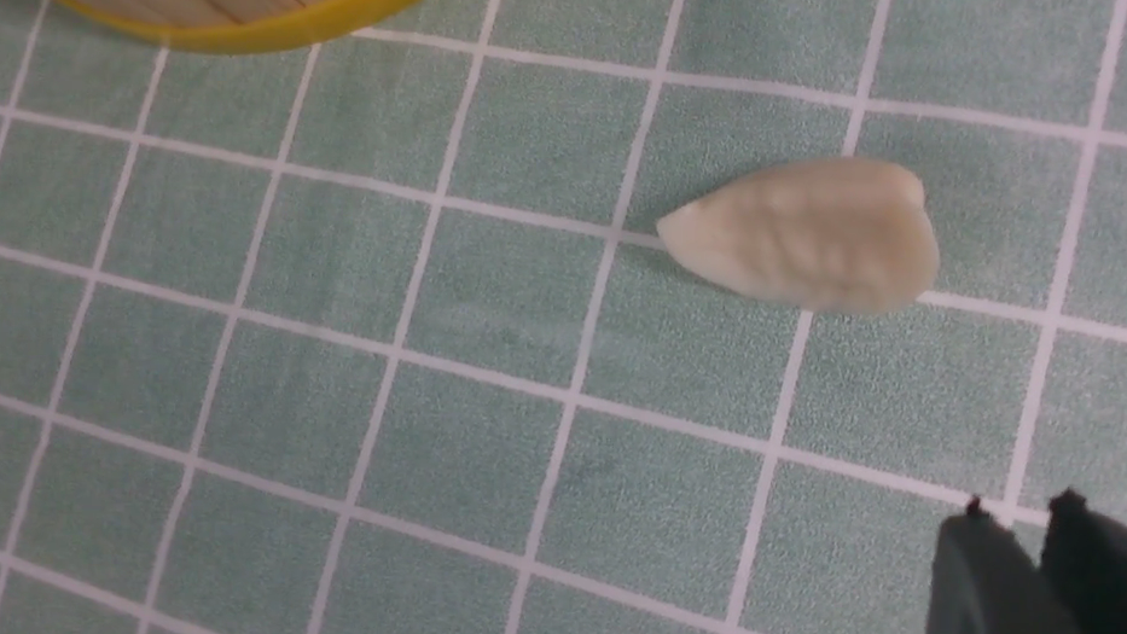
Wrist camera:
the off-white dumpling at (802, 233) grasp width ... 32 mm
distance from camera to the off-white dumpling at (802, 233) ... 228 mm
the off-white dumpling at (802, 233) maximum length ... 59 mm
